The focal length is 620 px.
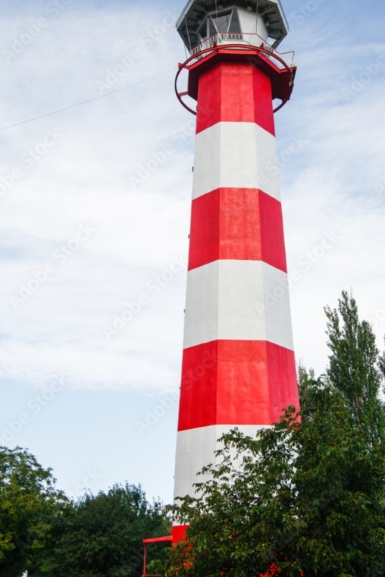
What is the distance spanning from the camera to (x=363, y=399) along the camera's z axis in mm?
31821

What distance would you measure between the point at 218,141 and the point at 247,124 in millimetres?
1607

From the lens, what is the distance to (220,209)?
26.4 m

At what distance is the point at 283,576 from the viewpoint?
15450 mm

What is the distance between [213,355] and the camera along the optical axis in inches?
943

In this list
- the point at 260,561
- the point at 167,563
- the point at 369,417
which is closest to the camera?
the point at 260,561

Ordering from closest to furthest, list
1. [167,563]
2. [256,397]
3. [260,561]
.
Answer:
[260,561] < [167,563] < [256,397]

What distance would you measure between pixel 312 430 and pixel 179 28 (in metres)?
23.9

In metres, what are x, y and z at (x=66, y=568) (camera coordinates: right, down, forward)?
(-6.75, 14.97, 33.01)

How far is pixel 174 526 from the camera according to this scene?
74.4ft

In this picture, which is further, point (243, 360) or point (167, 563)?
point (243, 360)

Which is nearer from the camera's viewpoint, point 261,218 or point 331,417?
point 331,417

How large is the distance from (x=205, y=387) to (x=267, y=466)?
7.50 m

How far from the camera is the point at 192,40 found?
108ft

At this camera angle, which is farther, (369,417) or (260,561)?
(369,417)

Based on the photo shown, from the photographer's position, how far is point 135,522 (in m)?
35.0

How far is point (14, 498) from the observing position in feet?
107

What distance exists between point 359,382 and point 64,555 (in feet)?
59.8

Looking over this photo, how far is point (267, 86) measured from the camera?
30.4m

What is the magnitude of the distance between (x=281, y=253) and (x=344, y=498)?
13.7 meters

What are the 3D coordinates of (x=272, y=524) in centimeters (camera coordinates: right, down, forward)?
(200, 590, 1530)

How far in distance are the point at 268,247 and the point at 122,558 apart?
1902cm

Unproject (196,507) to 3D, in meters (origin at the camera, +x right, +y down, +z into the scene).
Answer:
(0.12, 6.21, 17.40)
